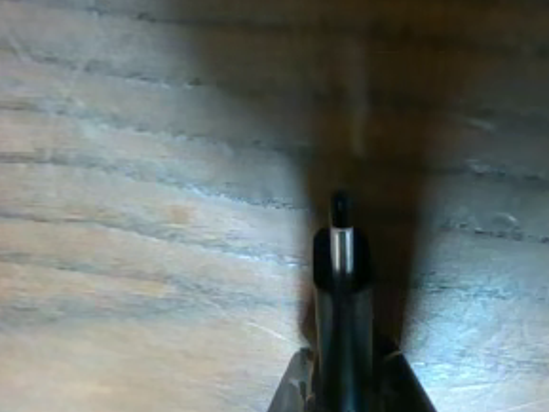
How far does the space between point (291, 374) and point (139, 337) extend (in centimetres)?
2.7

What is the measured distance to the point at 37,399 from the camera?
5.09 inches

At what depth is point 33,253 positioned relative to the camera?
0.294 feet

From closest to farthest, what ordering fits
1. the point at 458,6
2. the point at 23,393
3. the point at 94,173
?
the point at 458,6, the point at 94,173, the point at 23,393

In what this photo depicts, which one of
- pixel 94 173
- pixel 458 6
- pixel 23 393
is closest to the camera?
pixel 458 6

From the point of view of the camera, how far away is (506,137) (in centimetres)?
5.8

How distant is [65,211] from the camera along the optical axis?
0.081 meters

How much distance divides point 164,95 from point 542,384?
0.070m

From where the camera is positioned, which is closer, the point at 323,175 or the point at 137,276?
the point at 323,175

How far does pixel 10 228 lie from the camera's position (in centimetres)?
8.6

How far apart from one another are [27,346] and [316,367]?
0.053m

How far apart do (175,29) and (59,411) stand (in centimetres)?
10.1

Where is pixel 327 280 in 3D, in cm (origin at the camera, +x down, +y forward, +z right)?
(0.9, 7.8, 0.7)

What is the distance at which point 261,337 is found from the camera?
3.74 inches

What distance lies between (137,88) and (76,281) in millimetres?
40

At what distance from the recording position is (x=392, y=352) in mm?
91

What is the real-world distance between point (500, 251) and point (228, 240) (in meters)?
0.033

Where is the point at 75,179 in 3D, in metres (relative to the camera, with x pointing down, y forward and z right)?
(-0.003, 0.076, -0.023)

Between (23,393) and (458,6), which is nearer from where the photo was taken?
(458,6)

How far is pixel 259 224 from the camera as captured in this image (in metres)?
0.076

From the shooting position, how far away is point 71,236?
85 millimetres

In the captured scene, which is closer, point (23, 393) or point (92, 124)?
point (92, 124)

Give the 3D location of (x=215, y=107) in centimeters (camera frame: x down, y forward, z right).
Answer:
(-1.0, 6.3, -0.6)
